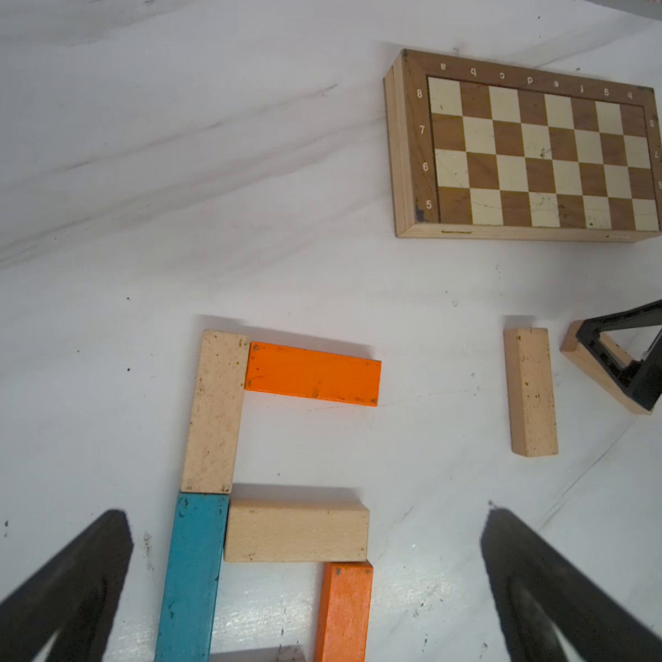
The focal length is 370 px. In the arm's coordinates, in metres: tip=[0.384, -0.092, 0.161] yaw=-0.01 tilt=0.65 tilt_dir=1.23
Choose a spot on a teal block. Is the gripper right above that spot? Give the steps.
Teal block: at (193, 566)
Spot straight below the gripper: (253, 440)
Error right in the image ≈ -0.033 m
Error up in the image ≈ -0.061 m
Image right, in the arm's axes = (cos(yaw), sin(yaw)) = (cos(-0.01), sin(-0.01)) = (1.000, -0.010)
Image up, in the arm's axes = (-sin(yaw), cos(yaw)) = (0.010, 1.000)
Move = error right × image right + error up × image up = -0.033 × (1.000, -0.010) + (-0.061) × (0.010, 1.000) = (-0.034, -0.061) m
Target = tip + move = (0.384, -0.092) + (-0.034, -0.061) = (0.350, -0.153) m
Distance to move = √((-0.034)² + (-0.061)²) = 0.070 m
Lined up (within 0.02 m)? 0.070 ≥ 0.02, so no
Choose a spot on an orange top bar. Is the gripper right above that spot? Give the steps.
Orange top bar: at (286, 370)
Spot straight below the gripper: (253, 440)
Error right in the image ≈ 0.019 m
Error up in the image ≈ 0.042 m
Image right, in the arm's axes = (cos(yaw), sin(yaw)) = (cos(-0.01), sin(-0.01)) = (1.000, -0.010)
Image up, in the arm's axes = (-sin(yaw), cos(yaw)) = (0.010, 1.000)
Move = error right × image right + error up × image up = 0.019 × (1.000, -0.010) + 0.042 × (0.010, 1.000) = (0.019, 0.042) m
Target = tip + move = (0.384, -0.092) + (0.019, 0.042) = (0.403, -0.050) m
Distance to move = √(0.019² + 0.042²) = 0.046 m
Lined up (within 0.02 m)? 0.046 ≥ 0.02, so no
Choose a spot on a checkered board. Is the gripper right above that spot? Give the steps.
Checkered board: at (521, 159)
Spot straight below the gripper: (253, 440)
Error right in the image ≈ 0.193 m
Error up in the image ≈ 0.189 m
Image right, in the arm's axes = (cos(yaw), sin(yaw)) = (cos(-0.01), sin(-0.01)) = (1.000, -0.010)
Image up, in the arm's axes = (-sin(yaw), cos(yaw)) = (0.010, 1.000)
Move = error right × image right + error up × image up = 0.193 × (1.000, -0.010) + 0.189 × (0.010, 1.000) = (0.195, 0.187) m
Target = tip + move = (0.384, -0.092) + (0.195, 0.187) = (0.579, 0.095) m
Distance to move = √(0.195² + 0.187²) = 0.270 m
Lined up (within 0.02 m)? 0.270 ≥ 0.02, so no
